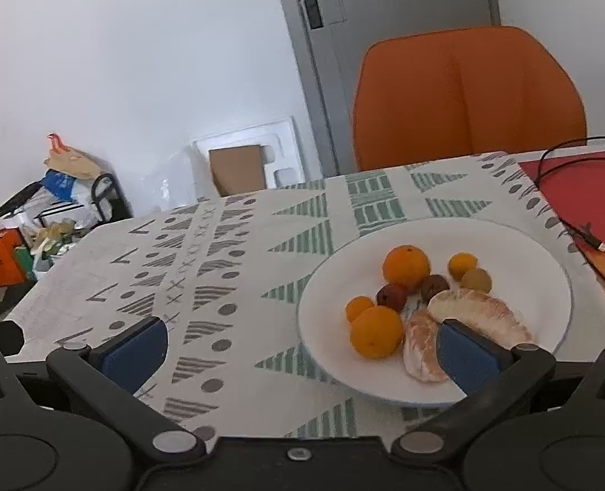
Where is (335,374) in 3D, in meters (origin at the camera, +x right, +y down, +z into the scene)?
(0.021, 0.082, 0.260)

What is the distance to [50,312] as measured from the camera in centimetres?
46.8

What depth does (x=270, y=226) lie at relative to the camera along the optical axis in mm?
524

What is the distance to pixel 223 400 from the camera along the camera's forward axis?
1.008 feet

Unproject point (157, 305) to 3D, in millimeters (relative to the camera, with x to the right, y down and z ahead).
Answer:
(-155, 66, 431)

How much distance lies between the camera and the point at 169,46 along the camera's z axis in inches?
63.87

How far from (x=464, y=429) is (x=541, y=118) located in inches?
32.76

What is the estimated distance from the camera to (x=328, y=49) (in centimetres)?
159.6

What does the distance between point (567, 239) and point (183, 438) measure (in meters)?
0.383

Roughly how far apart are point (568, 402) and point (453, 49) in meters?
0.859

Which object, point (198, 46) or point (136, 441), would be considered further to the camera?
point (198, 46)

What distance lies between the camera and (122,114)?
1793 millimetres

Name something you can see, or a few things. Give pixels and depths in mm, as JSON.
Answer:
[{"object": "white plate", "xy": [530, 254], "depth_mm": 312}]

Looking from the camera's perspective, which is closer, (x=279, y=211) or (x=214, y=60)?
(x=279, y=211)

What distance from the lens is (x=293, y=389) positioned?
0.303m

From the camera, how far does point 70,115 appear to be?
1796 millimetres

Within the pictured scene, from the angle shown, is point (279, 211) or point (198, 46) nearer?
point (279, 211)

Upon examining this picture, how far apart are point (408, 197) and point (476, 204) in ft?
0.281
